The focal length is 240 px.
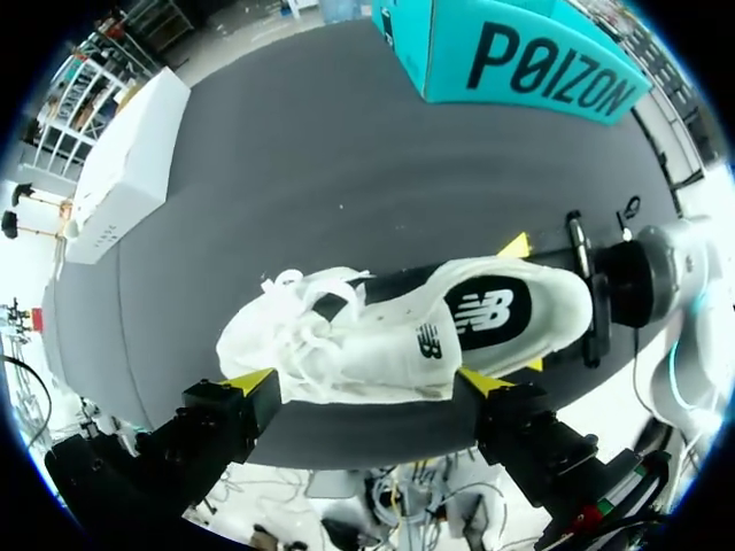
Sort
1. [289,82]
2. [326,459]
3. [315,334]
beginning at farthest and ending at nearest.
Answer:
[289,82], [326,459], [315,334]

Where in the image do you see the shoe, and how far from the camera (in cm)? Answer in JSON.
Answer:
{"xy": [391, 333], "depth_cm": 13.3}

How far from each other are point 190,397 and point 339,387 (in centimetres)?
9.0

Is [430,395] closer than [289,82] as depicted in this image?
Yes

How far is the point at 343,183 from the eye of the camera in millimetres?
235

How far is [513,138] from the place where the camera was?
0.219 meters

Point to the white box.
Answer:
[128, 161]

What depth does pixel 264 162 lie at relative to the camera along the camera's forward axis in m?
0.246

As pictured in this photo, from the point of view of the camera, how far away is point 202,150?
0.853 ft

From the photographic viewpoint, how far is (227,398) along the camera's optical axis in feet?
0.215

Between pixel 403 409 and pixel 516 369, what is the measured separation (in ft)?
0.409

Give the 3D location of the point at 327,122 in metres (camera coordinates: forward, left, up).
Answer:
(0.241, 0.048, 0.189)

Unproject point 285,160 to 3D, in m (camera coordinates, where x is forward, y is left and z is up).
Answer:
(0.243, 0.095, 0.140)

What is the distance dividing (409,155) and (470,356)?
204 millimetres

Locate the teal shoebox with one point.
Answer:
(517, 63)

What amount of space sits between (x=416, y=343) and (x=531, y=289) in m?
0.117

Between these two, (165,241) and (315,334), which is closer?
(315,334)

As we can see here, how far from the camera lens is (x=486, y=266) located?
142 mm

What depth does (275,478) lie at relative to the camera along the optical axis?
0.971 meters

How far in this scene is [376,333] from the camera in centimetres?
13.5
